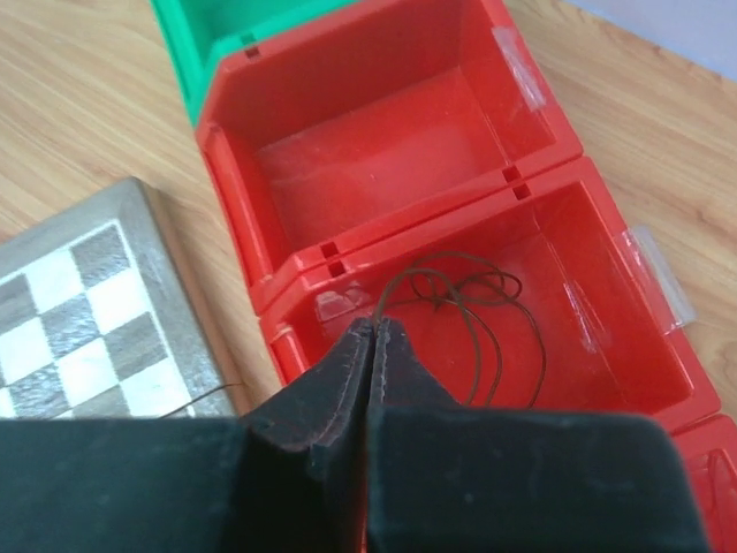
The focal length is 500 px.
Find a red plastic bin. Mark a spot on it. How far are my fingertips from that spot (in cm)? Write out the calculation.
Where the fingertips would meet: pixel (370, 333), depth ~ 14.9 cm
Red plastic bin: pixel (382, 114), depth ~ 31.5 cm
Ahead = object depth - fingertip depth = 31.5 - 14.9 = 16.6 cm
Right of the fingertips ~ 0.1 cm
Down from the fingertips ~ -11.9 cm
Straight-line distance = sqrt(ahead**2 + right**2 + down**2) = sqrt(16.6**2 + 0.1**2 + (-11.9)**2) = 20.4 cm
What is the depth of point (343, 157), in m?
0.312
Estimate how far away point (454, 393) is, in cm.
27.8
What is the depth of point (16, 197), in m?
0.332
